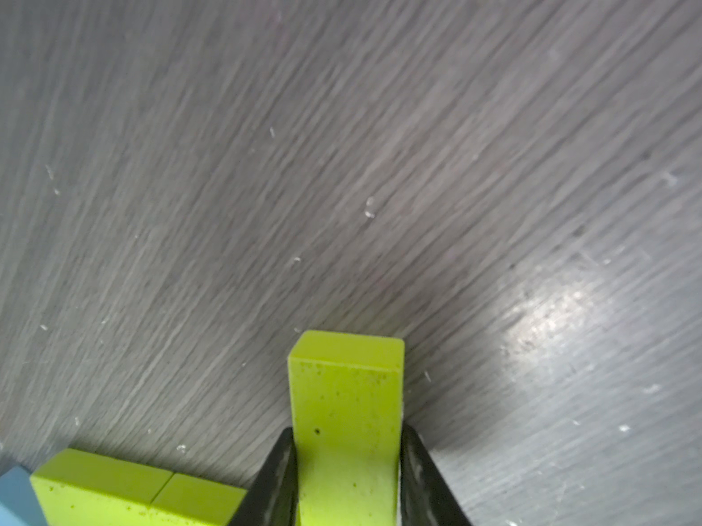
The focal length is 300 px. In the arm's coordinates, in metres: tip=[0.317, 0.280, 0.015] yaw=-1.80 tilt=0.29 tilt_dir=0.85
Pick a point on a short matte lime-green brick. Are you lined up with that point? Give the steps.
Short matte lime-green brick: at (346, 394)
Going straight down, the gripper lands at: (357, 440)
Error right in the picture ≈ 0.000 m
Error up in the picture ≈ 0.027 m
Picture right, in the arm's axes = (cos(yaw), sin(yaw)) = (cos(-1.80), sin(-1.80)) = (-0.227, -0.974)
Picture up, in the arm's axes = (-sin(yaw), cos(yaw)) = (0.974, -0.227)
Move = error right × picture right + error up × picture up = 0.000 × (-0.227, -0.974) + 0.027 × (0.974, -0.227) = (0.026, -0.006) m
Target = tip + move = (0.317, 0.280) + (0.026, -0.006) = (0.343, 0.274) m
Length of the move = √(0.026² + (-0.006)²) = 0.027 m
Lined up (within 0.02 m)? 0.027 ≥ 0.02, so no
